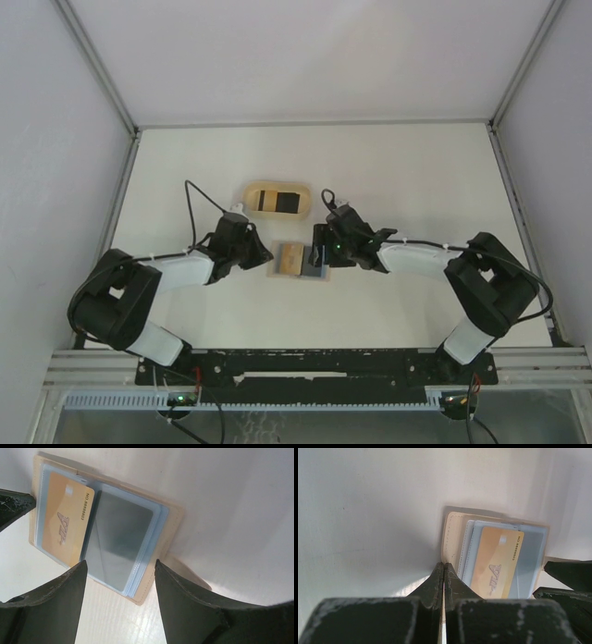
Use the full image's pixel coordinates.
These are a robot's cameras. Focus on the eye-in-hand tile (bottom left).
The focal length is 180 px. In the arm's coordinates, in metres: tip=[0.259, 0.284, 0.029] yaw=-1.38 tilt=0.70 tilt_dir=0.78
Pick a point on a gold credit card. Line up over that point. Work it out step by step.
Gold credit card: at (66, 525)
Spot straight below the gripper: (130, 556)
Offset right in the picture ≈ -0.065 m
Offset up in the picture ≈ 0.026 m
Picture right, in the arm's axes = (cos(yaw), sin(yaw)) = (cos(-1.38), sin(-1.38)) = (0.190, -0.982)
Picture up, in the arm's axes = (-sin(yaw), cos(yaw)) = (0.982, 0.190)
Move = offset right × picture right + offset up × picture up = -0.065 × (0.190, -0.982) + 0.026 × (0.982, 0.190) = (0.013, 0.069) m
New position = tip + move = (0.259, 0.284) + (0.013, 0.069) = (0.272, 0.353) m
Distance to move = √(0.013² + 0.069²) = 0.070 m
Lined up already (within 0.02 m)? 0.070 ≥ 0.02, so no
